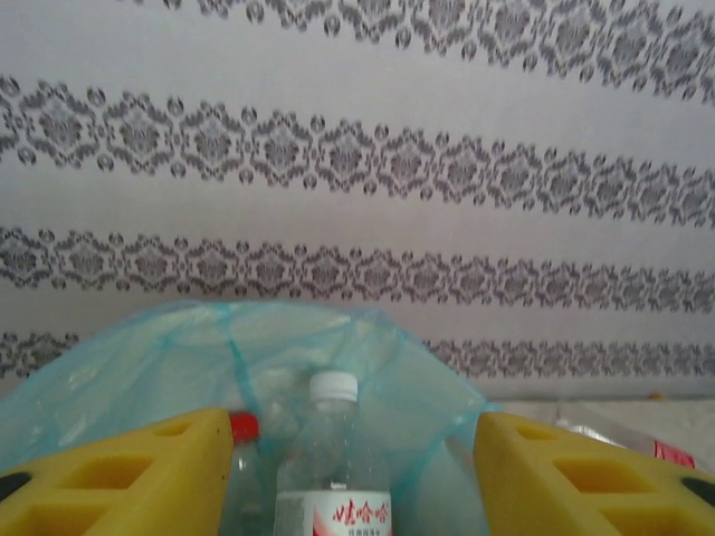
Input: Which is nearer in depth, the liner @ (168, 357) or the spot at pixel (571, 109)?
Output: The liner @ (168, 357)
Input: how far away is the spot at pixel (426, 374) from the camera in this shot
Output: About 26.6 cm
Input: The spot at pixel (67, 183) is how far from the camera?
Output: About 38.3 cm
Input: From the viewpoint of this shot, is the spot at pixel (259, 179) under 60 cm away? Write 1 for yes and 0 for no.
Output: 1
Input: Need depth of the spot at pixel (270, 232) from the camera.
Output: About 44.6 cm
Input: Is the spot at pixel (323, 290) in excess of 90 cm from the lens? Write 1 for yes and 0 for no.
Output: 0
